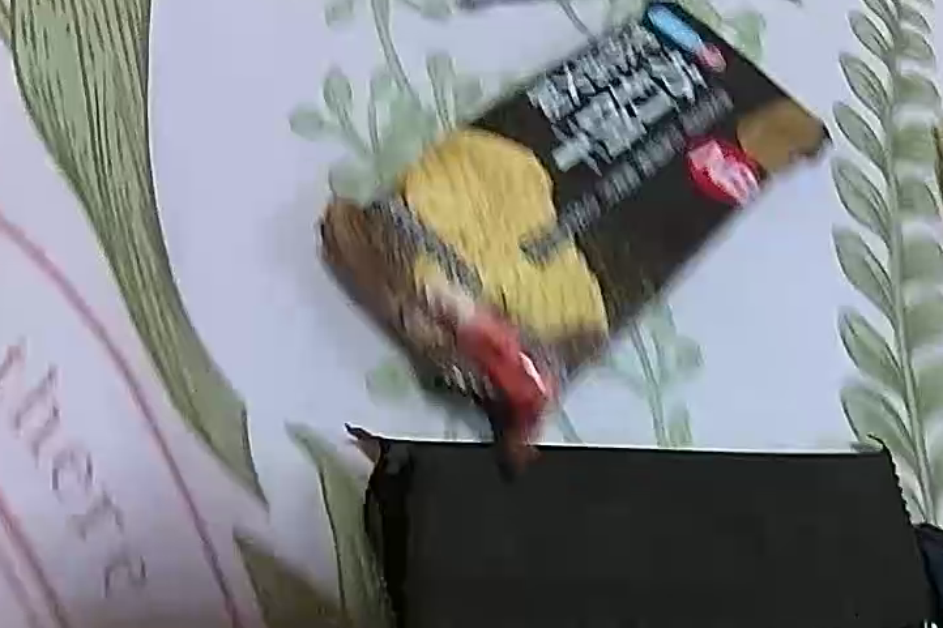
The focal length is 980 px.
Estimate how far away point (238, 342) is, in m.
0.190
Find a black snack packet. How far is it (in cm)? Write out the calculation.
Pixel: (540, 226)
Edge pixels: (486, 109), (663, 287)
Apparent size = sqrt((663 - 486)**2 + (287 - 109)**2) = 251 px
Actual size ~ 5.2 cm
Depth = focal length * actual size / apparent size = 980 * 5.2 / 251 = 20.3 cm
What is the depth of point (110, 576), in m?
0.172
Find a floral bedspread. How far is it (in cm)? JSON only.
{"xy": [25, 25], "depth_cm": 19.5}
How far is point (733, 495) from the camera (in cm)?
18.5
